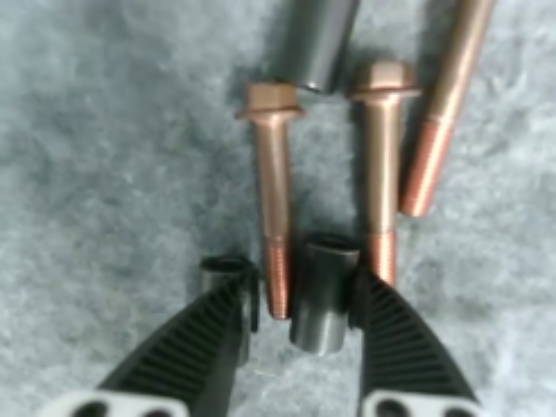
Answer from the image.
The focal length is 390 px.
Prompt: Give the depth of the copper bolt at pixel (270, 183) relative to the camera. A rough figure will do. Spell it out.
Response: twelve centimetres

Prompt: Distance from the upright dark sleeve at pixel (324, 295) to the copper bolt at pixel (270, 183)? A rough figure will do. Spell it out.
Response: four centimetres

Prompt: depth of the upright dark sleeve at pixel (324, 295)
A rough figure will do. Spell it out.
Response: twelve centimetres

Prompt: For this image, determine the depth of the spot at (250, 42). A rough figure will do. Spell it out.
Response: twelve centimetres

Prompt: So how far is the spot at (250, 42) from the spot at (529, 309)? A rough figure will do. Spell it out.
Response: twelve centimetres

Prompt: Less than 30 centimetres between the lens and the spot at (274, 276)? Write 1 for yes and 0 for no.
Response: 1

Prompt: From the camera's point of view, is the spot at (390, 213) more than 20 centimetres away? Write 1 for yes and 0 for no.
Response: 0

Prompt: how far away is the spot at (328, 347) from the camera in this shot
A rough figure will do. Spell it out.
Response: twelve centimetres

